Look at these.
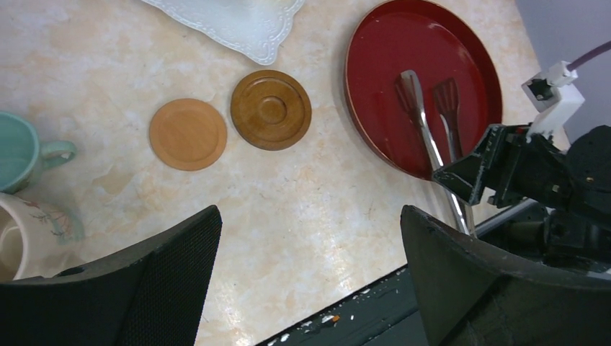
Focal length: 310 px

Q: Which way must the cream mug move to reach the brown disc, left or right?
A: Right
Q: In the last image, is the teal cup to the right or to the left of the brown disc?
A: Left
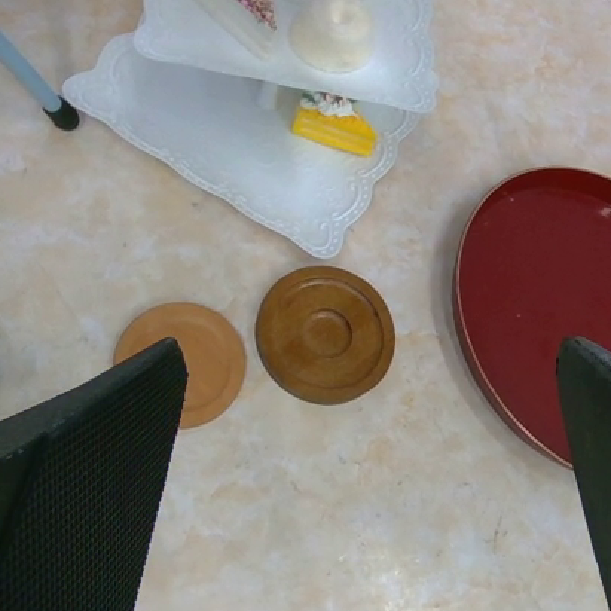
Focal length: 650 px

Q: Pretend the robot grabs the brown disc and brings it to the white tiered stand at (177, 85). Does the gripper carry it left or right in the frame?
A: Left
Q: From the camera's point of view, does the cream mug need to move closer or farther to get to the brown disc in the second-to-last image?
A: Farther
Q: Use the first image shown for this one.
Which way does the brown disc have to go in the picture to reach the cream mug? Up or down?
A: Down
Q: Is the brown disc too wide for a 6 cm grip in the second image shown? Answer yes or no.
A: Yes
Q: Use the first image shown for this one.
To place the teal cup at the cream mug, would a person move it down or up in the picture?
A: Down
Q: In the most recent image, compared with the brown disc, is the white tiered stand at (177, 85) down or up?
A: Up
